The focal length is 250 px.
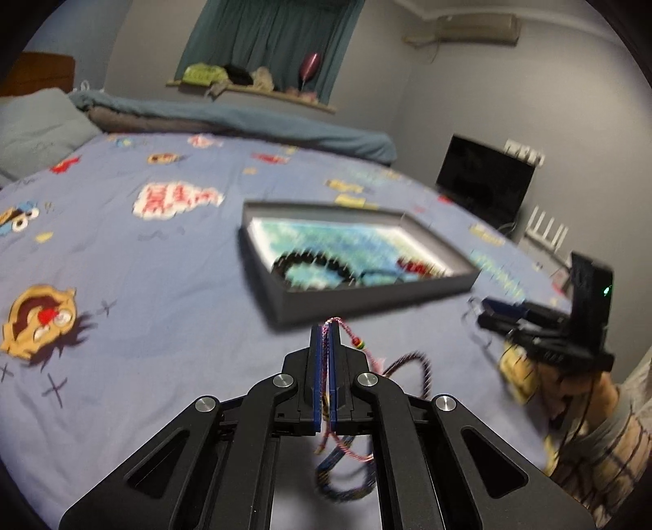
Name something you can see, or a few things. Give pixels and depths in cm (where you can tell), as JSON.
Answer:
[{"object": "pink braided cord bracelet", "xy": [353, 338]}, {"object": "black monitor", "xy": [485, 184], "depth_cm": 135.1}]

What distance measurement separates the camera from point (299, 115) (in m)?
2.037

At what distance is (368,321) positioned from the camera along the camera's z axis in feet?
0.722

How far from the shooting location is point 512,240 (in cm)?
128.5

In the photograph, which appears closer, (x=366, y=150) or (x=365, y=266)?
(x=365, y=266)

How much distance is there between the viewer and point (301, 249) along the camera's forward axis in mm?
300

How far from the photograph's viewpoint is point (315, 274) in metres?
0.262

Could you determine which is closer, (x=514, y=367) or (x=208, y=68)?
(x=514, y=367)

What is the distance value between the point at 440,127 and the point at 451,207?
1489 millimetres

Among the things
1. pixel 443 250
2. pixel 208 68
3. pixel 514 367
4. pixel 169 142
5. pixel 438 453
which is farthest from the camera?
pixel 208 68

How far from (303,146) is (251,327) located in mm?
1130

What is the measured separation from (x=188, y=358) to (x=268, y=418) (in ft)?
0.369

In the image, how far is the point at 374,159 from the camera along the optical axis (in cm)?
126.8

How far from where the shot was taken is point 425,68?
1.817 metres

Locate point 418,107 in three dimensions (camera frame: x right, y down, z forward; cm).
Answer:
(90.8, -160.7, 199.6)

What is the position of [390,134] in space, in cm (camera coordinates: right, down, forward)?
(68.6, -146.5, 237.7)

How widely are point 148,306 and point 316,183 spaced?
514mm

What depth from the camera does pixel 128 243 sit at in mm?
213
